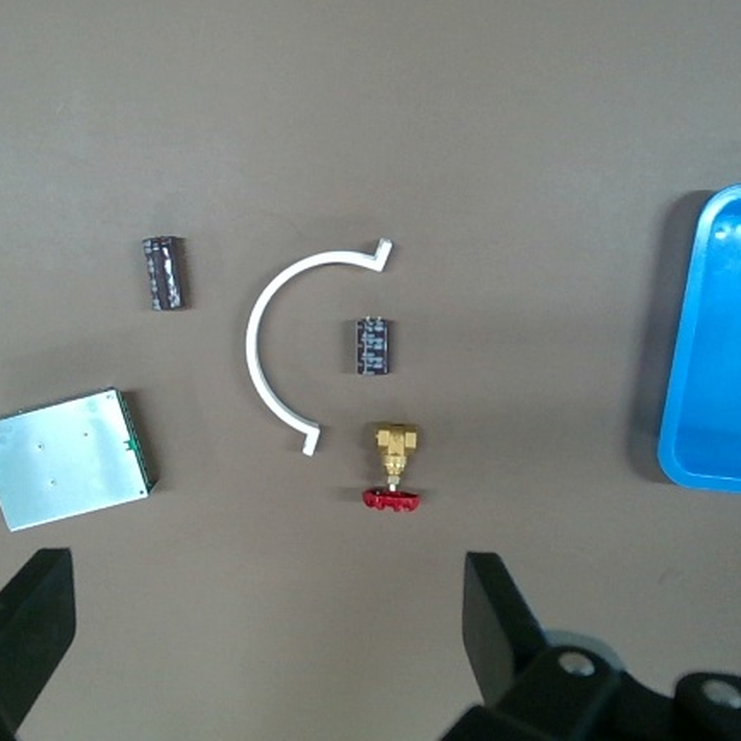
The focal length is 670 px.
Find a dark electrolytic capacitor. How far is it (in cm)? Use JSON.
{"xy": [161, 248], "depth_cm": 56.2}
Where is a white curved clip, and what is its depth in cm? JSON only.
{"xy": [336, 257], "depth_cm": 56.2}
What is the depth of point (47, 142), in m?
0.573
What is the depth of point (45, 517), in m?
0.577
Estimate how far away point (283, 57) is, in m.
0.563
